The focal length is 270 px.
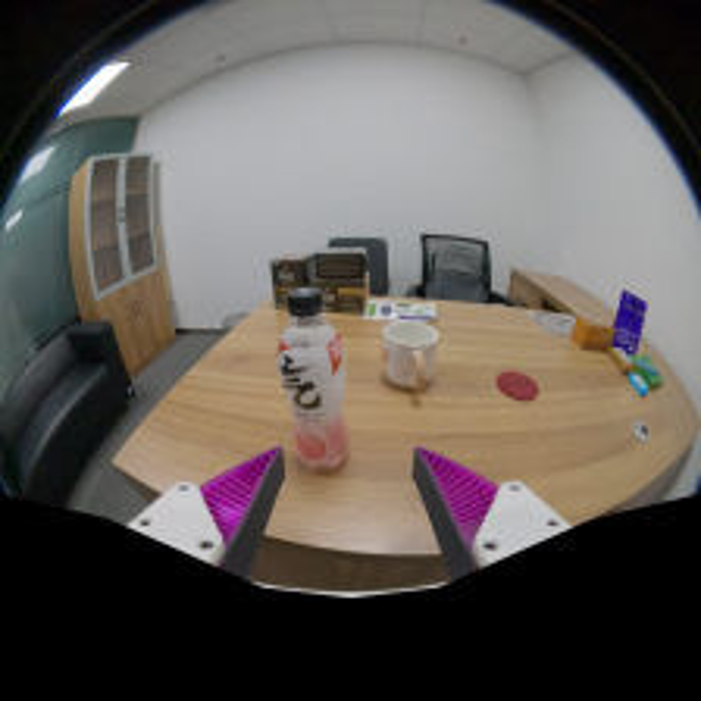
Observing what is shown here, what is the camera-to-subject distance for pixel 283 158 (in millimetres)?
1530

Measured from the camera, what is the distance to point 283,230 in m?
1.796

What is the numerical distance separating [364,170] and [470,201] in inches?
29.61

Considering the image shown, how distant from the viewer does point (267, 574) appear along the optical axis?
1.357 feet

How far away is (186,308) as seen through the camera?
7.171 ft

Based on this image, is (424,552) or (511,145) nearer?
(424,552)

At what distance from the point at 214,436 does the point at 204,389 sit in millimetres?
131

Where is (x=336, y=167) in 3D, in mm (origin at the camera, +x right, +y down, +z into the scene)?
(-98, -1226, 1545)

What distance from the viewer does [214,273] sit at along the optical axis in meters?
2.006

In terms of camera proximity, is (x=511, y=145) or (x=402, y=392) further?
(x=511, y=145)

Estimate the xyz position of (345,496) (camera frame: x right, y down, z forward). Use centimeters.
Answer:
(-0.6, 16.5, 27.8)

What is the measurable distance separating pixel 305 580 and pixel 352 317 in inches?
25.32

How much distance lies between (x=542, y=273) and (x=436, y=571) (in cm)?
176.1

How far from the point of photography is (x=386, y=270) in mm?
1591

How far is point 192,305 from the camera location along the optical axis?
2.167 meters

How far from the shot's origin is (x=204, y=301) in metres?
2.139

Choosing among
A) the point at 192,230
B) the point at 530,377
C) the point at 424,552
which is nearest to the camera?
the point at 424,552

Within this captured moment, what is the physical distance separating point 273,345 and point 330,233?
1434mm

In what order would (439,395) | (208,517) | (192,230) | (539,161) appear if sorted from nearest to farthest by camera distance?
(208,517)
(439,395)
(539,161)
(192,230)

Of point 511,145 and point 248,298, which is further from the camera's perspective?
point 248,298

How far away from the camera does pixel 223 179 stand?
1.622 m

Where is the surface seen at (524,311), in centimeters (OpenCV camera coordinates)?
(57.9, -12.8, 77.7)

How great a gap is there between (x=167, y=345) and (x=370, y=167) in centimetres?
225.6
